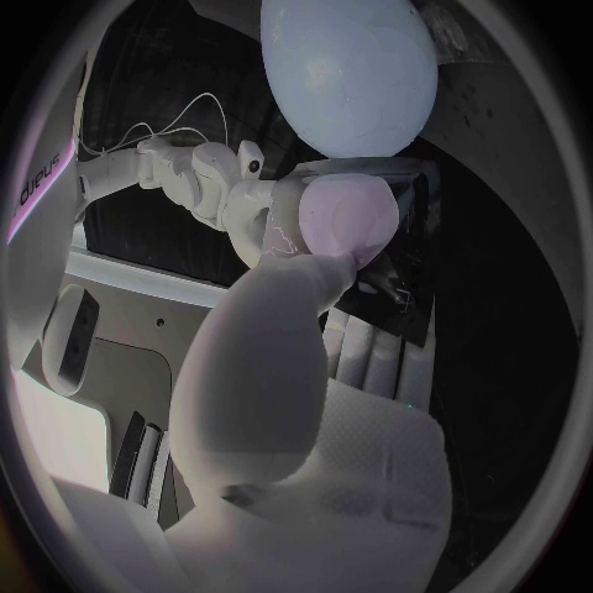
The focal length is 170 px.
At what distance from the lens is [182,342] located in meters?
1.272

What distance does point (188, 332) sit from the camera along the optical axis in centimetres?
133.7

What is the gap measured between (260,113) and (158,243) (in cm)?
123.2

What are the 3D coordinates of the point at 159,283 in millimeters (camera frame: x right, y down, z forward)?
(-1421, -119, 1361)

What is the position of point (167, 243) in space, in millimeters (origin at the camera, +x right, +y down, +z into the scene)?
(-1183, -390, 1201)

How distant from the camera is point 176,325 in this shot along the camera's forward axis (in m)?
1.303

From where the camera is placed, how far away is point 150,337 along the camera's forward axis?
44.41 inches

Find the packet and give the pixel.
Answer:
(398,253)

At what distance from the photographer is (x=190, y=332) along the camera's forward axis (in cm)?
134.7

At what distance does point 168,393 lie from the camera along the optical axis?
1.018 m

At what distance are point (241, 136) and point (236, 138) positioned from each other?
35 millimetres

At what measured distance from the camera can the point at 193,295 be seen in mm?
1505

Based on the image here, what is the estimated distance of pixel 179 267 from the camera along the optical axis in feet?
4.677
